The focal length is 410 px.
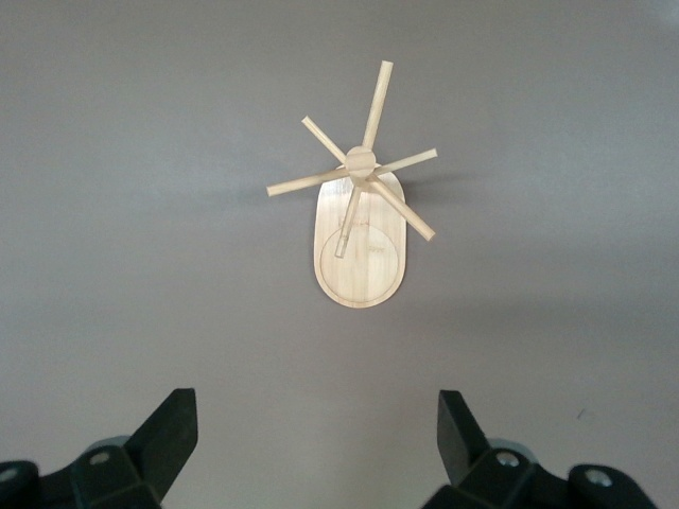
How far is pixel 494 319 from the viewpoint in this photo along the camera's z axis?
0.628 m

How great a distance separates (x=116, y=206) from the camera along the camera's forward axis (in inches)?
24.75

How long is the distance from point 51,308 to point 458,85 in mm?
717

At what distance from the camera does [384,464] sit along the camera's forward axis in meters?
0.665

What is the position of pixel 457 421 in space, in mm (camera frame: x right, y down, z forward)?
(35, 50, 126)

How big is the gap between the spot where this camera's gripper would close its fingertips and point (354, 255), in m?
0.458

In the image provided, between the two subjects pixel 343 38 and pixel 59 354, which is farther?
pixel 59 354

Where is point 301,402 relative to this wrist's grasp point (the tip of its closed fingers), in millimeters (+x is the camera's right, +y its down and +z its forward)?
(-55, 167, 493)

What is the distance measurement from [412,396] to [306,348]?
0.603 ft

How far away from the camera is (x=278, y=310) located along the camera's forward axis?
25.19 inches

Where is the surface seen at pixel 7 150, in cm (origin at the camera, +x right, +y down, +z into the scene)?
(-51.2, -16.7, 62.4)

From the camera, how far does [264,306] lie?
640 mm

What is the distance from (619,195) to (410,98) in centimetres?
33.8

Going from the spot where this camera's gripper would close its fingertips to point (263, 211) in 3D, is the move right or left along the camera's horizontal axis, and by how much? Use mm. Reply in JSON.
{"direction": "left", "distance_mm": 109}

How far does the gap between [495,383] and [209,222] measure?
50.9cm

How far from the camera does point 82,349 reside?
66.0 centimetres

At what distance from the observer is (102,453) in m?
0.108

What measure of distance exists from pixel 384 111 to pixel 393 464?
1.817 ft

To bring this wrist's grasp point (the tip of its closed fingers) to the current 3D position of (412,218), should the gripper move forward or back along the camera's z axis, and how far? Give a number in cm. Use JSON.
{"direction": "forward", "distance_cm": 17.1}

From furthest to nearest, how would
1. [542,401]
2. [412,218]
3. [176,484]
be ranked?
[176,484] → [542,401] → [412,218]

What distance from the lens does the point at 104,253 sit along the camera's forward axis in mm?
639

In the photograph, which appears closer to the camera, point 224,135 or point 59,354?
point 224,135

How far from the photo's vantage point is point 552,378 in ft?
2.084

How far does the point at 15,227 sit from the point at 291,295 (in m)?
0.446

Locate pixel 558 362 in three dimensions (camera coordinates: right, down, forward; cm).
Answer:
(33.4, 16.0, 63.2)

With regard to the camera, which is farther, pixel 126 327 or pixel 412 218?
pixel 126 327

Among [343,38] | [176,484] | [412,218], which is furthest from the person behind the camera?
[176,484]
